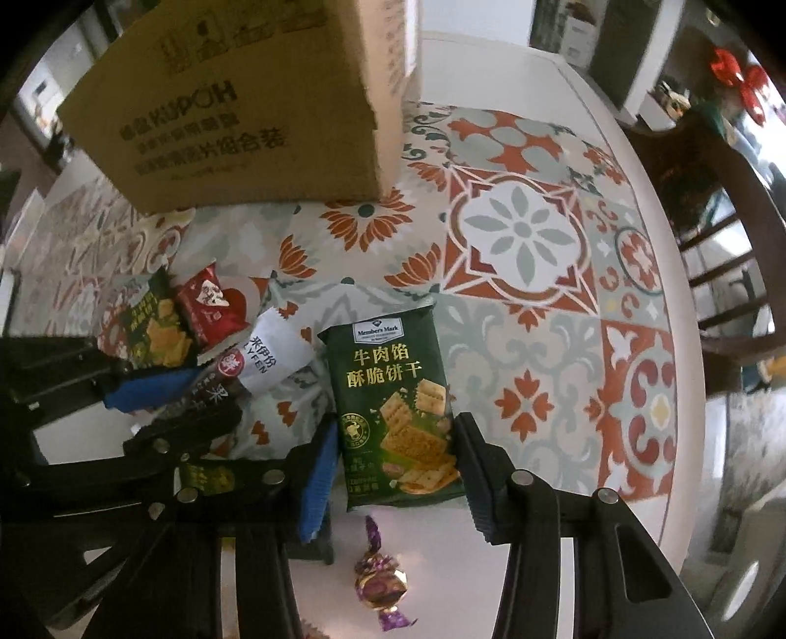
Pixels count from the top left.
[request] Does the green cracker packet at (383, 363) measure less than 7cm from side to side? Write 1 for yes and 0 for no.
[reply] 1
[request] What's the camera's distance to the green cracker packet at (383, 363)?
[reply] The camera is 4.7in from the green cracker packet at (383, 363).
